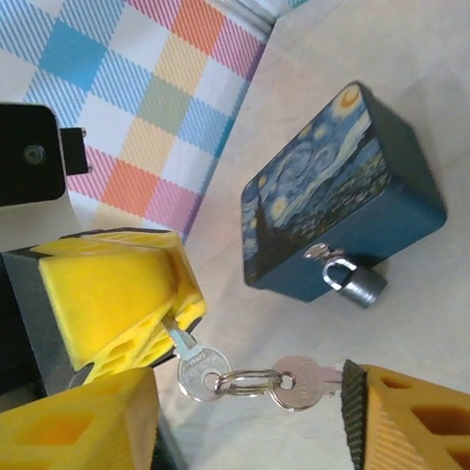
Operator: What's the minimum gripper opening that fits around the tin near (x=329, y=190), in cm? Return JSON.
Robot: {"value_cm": 18.6}
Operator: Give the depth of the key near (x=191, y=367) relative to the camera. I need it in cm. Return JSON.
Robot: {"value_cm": 11.6}
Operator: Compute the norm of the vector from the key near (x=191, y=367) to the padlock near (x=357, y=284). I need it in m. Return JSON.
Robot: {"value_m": 0.232}
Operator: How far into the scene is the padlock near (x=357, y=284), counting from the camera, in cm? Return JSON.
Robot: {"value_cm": 32.1}
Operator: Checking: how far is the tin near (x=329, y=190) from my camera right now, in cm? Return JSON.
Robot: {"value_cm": 31.1}
